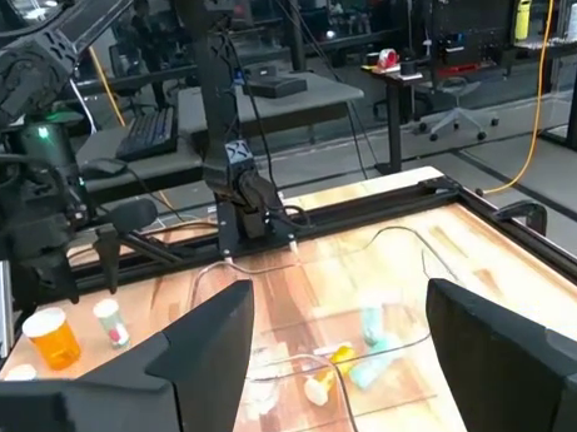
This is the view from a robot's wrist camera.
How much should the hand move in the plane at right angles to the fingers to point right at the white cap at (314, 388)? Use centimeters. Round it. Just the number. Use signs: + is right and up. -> (0, -24)
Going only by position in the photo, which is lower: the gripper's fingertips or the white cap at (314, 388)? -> the white cap at (314, 388)
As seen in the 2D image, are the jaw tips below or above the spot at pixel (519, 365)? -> above
